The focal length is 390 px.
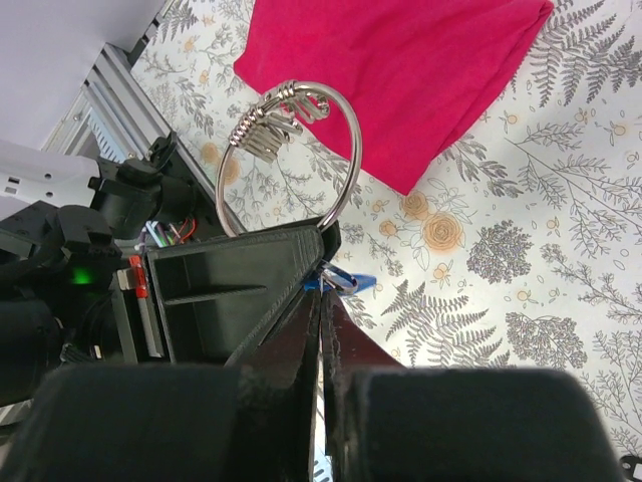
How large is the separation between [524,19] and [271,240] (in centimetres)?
33.4

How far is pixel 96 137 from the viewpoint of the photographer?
0.636m

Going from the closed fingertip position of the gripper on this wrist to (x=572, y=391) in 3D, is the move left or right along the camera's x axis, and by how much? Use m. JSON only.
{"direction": "right", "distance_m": 0.022}

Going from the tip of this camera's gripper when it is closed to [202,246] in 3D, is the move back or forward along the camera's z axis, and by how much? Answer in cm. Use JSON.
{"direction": "forward", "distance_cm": 2.3}

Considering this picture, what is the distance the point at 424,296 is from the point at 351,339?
0.339m

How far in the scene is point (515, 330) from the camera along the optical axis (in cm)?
37.8

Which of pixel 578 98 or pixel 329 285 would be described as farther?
pixel 578 98

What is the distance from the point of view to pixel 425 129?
39.7 centimetres

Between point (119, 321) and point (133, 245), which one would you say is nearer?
point (119, 321)

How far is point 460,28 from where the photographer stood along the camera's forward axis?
377 millimetres

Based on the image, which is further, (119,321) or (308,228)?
(119,321)

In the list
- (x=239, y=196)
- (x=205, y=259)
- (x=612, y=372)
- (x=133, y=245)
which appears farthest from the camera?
(x=133, y=245)

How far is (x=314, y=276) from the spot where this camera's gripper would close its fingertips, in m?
0.017

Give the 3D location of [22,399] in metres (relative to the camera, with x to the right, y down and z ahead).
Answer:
(-0.156, 0.079, 0.200)

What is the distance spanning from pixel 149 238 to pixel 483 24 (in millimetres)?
508

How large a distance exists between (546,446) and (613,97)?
418mm

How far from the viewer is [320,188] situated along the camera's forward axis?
1.525 feet

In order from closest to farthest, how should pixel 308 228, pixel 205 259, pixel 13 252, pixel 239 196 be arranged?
pixel 308 228, pixel 205 259, pixel 13 252, pixel 239 196

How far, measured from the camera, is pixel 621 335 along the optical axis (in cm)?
34.1

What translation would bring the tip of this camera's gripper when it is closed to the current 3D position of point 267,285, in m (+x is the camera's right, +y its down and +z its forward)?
(-0.024, -0.001, 0.019)

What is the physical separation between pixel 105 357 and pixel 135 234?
275 mm

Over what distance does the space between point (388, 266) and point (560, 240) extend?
166 mm

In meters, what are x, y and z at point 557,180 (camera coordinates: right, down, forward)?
(0.216, -0.060, 0.361)

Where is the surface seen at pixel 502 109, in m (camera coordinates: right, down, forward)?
(0.173, -0.132, 0.380)

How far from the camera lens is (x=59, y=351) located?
0.678 ft

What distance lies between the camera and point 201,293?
17.6 cm

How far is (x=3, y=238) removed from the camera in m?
0.242
